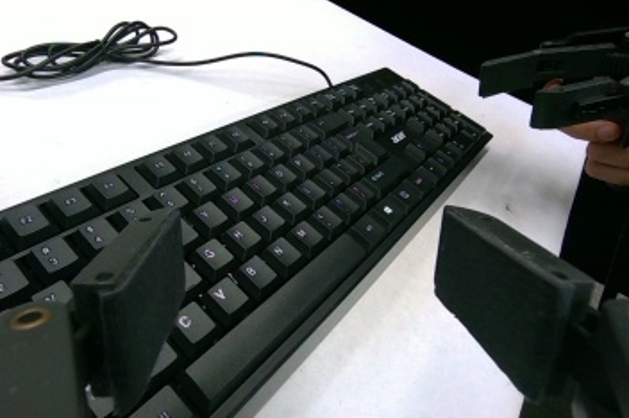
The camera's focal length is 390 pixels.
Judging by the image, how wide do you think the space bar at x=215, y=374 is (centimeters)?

1.6cm.

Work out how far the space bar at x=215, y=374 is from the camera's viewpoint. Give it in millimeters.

142mm.

